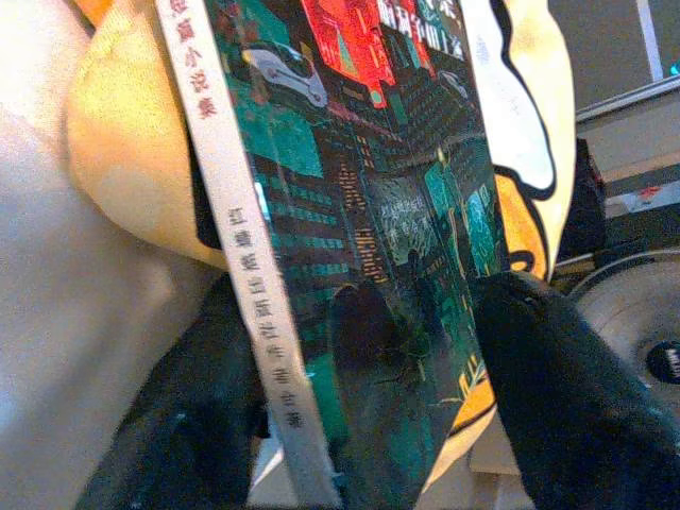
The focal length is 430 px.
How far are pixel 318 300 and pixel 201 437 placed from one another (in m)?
0.03

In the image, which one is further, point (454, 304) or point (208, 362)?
point (454, 304)

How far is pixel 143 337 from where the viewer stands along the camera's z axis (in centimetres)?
8.9

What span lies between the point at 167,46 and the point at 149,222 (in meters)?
0.03

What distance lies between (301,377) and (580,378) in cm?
4.1

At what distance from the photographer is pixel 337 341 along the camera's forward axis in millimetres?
75

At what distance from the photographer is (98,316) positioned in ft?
0.27

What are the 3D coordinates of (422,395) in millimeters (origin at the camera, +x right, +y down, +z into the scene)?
(18, 33, 101)

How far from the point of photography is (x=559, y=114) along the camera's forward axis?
0.23m

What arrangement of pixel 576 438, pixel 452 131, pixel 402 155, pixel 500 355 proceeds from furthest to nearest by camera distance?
pixel 452 131 > pixel 402 155 > pixel 500 355 > pixel 576 438

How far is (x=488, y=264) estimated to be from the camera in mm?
153

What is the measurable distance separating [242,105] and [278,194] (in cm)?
1.4

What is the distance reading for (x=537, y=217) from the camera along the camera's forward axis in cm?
21.4

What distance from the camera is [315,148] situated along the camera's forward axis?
79 millimetres

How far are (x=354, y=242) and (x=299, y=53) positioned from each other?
0.121ft

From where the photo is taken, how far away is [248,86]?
67 millimetres

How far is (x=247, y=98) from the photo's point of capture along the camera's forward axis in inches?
2.63

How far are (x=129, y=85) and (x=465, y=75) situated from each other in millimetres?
133

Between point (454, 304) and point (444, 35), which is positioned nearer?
point (454, 304)

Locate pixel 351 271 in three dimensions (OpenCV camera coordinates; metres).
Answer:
(0.001, 0.003, 0.082)

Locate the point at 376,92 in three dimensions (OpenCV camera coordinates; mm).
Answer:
(8, -39, 105)

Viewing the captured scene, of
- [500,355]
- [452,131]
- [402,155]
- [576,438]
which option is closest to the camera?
[576,438]

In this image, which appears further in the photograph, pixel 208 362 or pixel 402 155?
pixel 402 155
